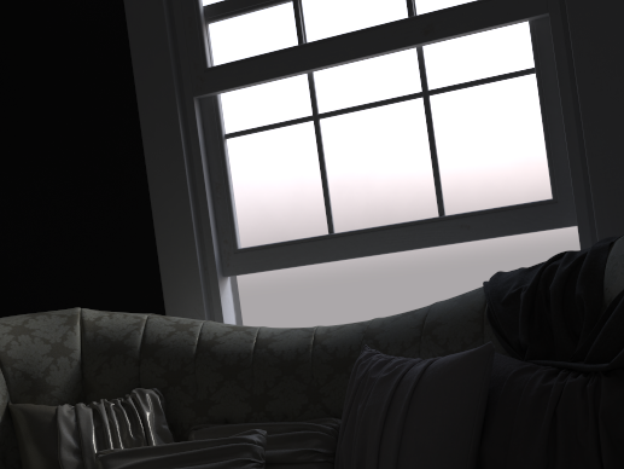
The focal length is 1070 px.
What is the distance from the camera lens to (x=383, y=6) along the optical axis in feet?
13.1

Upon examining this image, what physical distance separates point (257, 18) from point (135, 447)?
70.8 inches

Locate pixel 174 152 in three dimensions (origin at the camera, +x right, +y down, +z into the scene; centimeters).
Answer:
(-55, -32, 425)

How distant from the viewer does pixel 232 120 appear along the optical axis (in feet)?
14.0

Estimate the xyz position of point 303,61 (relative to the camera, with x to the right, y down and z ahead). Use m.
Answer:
(-0.04, -0.65, 4.08)

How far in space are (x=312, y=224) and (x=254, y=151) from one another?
376 mm

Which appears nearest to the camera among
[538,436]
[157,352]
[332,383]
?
[538,436]

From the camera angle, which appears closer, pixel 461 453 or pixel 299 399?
pixel 461 453

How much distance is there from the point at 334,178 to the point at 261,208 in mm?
324

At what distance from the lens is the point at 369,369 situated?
124 inches

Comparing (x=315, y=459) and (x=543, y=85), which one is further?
(x=543, y=85)

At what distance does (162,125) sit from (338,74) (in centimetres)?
73

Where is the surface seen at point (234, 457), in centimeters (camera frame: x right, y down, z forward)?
(-23, 66, 314)

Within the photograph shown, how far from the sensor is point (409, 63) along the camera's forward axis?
402 cm

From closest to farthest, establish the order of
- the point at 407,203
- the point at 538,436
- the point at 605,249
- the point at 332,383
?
the point at 538,436, the point at 605,249, the point at 332,383, the point at 407,203

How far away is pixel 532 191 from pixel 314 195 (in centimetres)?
81

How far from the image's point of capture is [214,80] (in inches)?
166

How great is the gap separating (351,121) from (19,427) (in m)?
1.67

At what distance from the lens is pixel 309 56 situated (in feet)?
13.4

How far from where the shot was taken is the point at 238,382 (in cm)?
353

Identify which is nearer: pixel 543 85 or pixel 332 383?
pixel 332 383

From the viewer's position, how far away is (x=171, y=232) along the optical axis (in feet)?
14.0

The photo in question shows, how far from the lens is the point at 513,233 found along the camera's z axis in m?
3.85
